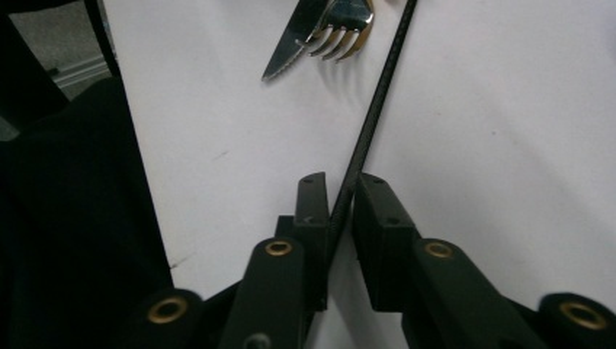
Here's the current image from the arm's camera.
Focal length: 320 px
Measure the straight-line distance from point [560, 211] to the chopstick at [378, 95].
Answer:
3.0 inches
How far into the scene is point [238, 156], counting from the camera?
Answer:
5.0 inches
Estimate how far from the lens the chopstick at [378, 95] is.
Answer:
5.2 inches
I'd like to know how much farther point [327, 34] is than point [560, 211] from where the camera is.
Answer:
1.6 inches
Which has the larger distance to the camera, point [365, 55] or point [215, 279]?
Answer:
point [365, 55]
